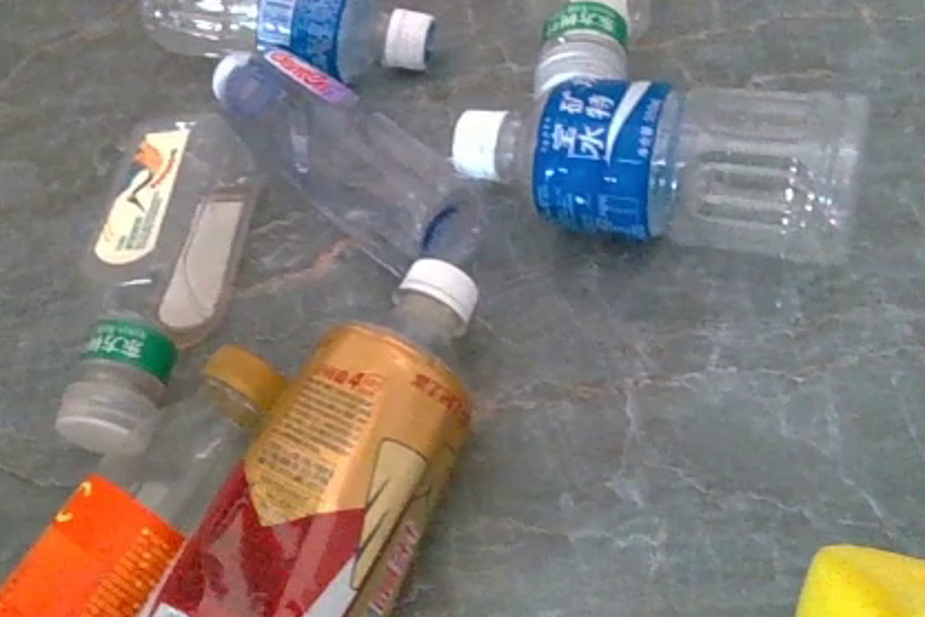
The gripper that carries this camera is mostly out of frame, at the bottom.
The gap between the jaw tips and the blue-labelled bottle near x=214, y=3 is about 42.3 centimeters.
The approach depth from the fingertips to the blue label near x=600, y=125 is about 25.5 centimeters.
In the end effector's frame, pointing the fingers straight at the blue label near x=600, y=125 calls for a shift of 9.1 centimeters right and 2.7 centimeters down.
